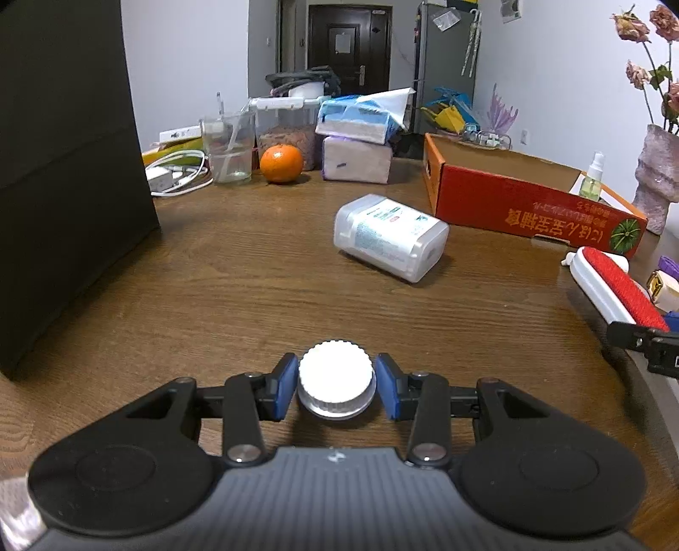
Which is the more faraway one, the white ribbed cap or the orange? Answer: Checking the white ribbed cap against the orange, the farther from the camera turns out to be the orange.
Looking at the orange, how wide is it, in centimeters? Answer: Width-wise, the orange comes in at 6.4 centimeters.
